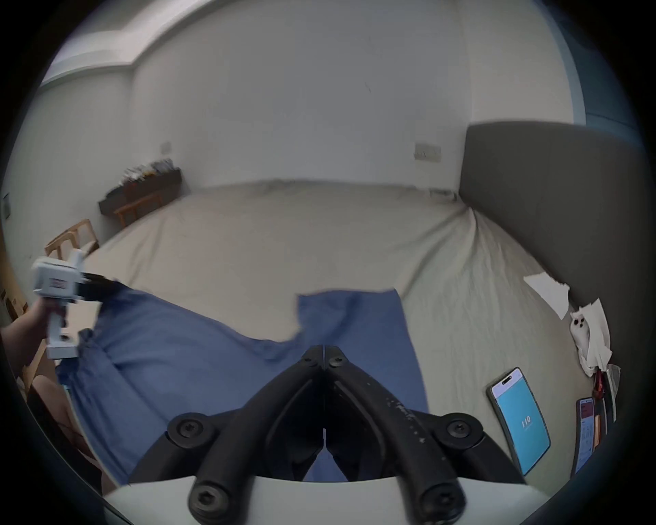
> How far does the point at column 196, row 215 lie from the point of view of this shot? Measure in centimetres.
About 53.0 cm.
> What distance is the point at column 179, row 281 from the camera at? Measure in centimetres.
About 30.1 cm.
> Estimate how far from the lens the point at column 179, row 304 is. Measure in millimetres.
About 261 mm.
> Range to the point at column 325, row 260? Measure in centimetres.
About 32.6 cm.
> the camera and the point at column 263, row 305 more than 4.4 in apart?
Yes.
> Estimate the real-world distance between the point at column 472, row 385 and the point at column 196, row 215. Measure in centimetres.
About 76.3 cm.
